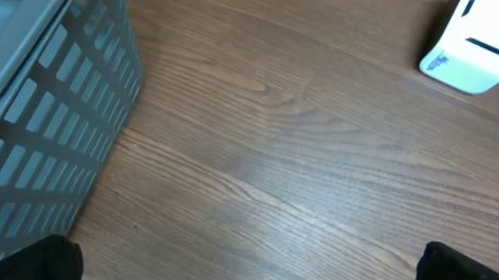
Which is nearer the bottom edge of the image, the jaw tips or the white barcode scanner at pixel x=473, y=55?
the jaw tips
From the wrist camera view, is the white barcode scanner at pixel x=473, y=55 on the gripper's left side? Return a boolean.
false
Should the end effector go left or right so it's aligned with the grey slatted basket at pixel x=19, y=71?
left
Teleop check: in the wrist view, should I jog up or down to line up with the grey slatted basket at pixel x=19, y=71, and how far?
up 0.026 m
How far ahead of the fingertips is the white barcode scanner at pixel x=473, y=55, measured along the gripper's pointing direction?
0.337 m
